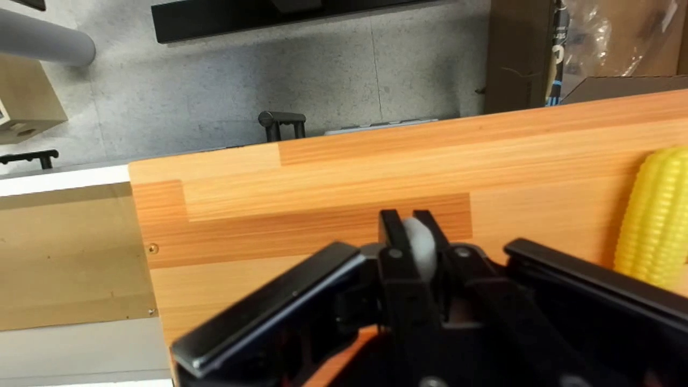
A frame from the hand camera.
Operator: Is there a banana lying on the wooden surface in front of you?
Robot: No, there is no banana on the wooden surface.
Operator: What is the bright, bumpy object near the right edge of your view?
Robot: a yellow corn cob, likely a toy
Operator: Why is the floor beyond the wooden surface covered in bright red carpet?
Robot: The floor isn't red carpet; it is a hard, grey, speckled floor.
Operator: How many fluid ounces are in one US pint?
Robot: There are 16 US fluid ounces in one US pint.
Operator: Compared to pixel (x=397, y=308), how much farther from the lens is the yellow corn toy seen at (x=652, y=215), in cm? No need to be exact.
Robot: 12cm
